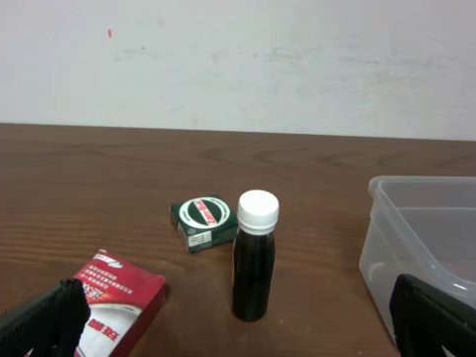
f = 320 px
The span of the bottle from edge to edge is thirty-one millimetres.
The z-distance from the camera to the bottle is two hundred twenty-nine millimetres.
